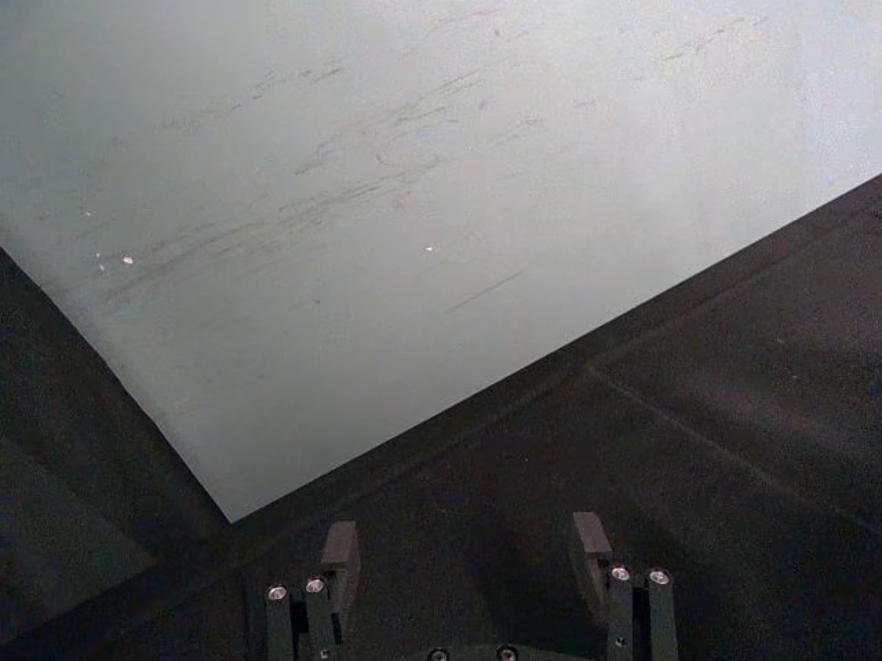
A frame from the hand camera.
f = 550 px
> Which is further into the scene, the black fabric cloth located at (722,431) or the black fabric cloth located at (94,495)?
black fabric cloth located at (94,495)
